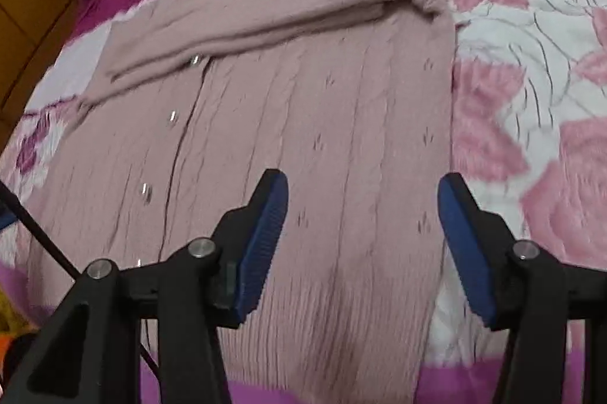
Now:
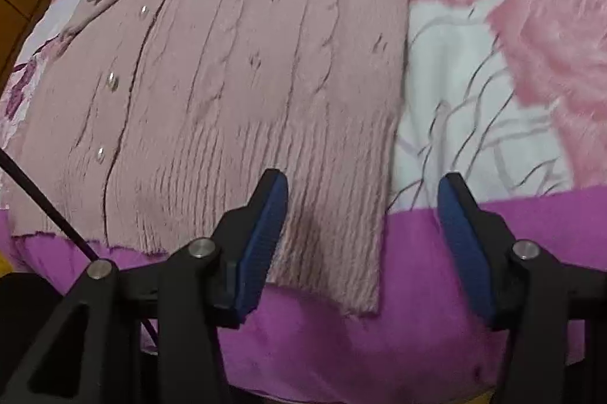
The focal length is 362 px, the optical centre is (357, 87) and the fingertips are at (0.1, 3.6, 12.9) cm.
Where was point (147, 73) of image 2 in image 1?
[183, 195]
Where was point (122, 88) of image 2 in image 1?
[156, 203]
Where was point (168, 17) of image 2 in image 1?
[200, 131]
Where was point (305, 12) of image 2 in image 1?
[350, 169]
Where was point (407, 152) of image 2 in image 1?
[443, 321]
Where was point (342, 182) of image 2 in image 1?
[387, 341]
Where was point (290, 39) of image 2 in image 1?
[336, 198]
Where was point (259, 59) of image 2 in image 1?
[305, 214]
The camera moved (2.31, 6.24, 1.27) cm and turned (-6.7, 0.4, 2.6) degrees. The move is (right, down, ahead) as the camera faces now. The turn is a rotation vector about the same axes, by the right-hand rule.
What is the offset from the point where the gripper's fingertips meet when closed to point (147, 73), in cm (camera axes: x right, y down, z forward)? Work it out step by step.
Match in image 1: (183, 195)
Lens distortion: too large to triangulate
Depth ≈ 21.4 cm
Right of the camera ≈ -14.1 cm
Down from the camera ≈ -0.9 cm
From the fingertips = (right, down, depth) − fingertips = (-14.1, -0.9, 21.4) − (0.1, 3.6, 12.9) = (-14.2, -4.5, 8.5) cm
If I closed now, would that point be between the fingertips? no
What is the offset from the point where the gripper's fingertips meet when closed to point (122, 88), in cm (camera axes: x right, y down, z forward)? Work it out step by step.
Match in image 1: (156, 203)
Lens distortion: too large to triangulate
Depth ≈ 21.7 cm
Right of the camera ≈ -16.6 cm
Down from the camera ≈ 0.1 cm
From the fingertips = (right, down, depth) − fingertips = (-16.6, 0.1, 21.7) − (0.1, 3.6, 12.9) = (-16.7, -3.5, 8.8) cm
If I closed now, would that point be between the fingertips? no
